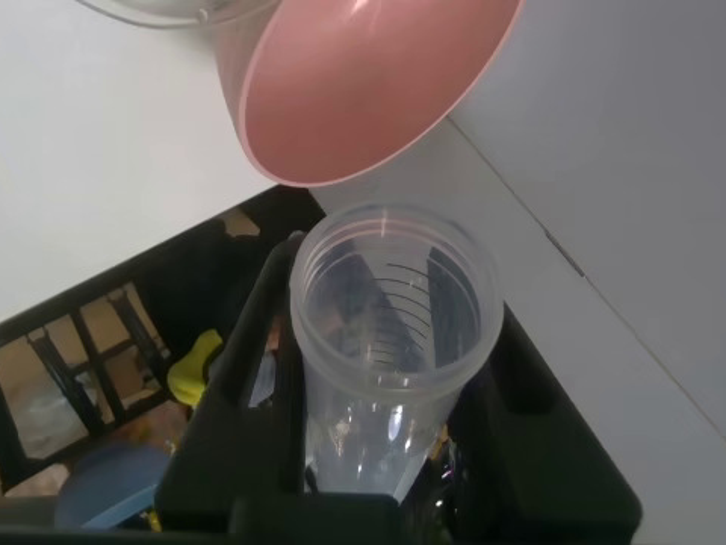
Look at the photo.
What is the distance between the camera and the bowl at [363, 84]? 28.6 centimeters from the camera.
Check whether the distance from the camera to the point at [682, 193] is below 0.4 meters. Yes.
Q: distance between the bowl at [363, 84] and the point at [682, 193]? My estimate is 19.0 centimeters.
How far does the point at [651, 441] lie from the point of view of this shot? Depth: 40.7 centimeters.
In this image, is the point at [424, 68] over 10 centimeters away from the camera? Yes.
